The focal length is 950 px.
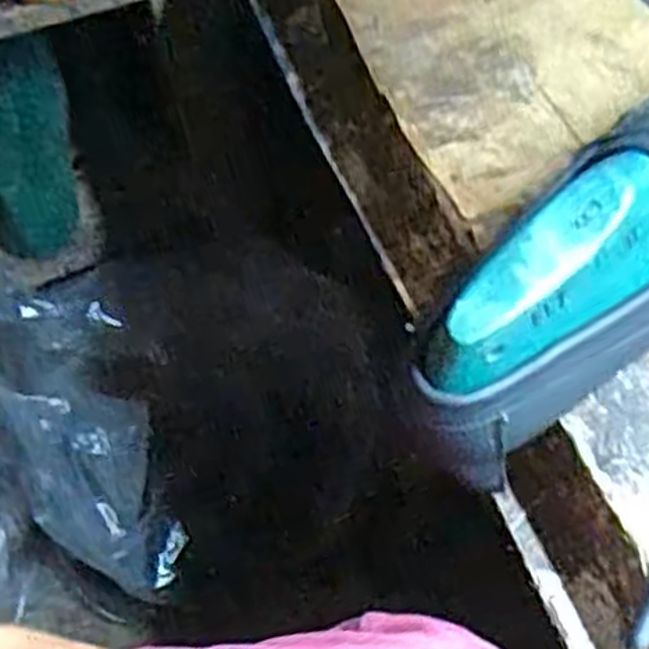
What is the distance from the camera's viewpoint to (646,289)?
40.5cm

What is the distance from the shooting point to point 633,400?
1.429 feet

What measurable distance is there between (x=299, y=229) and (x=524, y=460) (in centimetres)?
61.0

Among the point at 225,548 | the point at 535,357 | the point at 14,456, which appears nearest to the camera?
the point at 535,357

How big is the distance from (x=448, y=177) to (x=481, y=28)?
0.357 feet

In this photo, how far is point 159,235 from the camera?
1040 millimetres

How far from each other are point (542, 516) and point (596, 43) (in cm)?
27.6

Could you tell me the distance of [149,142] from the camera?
1003mm

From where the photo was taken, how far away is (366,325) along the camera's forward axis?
3.448 ft

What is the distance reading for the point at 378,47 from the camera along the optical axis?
0.57 meters

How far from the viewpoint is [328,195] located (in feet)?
3.35

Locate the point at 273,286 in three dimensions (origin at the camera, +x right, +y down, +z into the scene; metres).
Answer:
(-0.052, -0.038, 1.050)

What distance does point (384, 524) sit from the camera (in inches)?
39.12

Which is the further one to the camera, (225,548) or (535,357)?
(225,548)

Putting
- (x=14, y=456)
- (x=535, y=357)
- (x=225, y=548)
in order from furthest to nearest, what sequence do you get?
(x=225, y=548), (x=14, y=456), (x=535, y=357)

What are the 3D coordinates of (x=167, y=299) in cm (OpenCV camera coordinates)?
(-16.3, -2.3, 105.1)

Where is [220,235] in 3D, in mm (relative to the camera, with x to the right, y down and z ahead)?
(-105, -90, 1040)

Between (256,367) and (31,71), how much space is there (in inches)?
13.98

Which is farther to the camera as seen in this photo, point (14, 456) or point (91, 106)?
point (91, 106)

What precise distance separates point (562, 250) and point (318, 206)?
0.67 metres

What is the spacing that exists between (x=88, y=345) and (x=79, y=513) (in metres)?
0.23

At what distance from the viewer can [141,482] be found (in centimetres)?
88.2

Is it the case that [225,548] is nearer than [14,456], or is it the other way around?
[14,456]
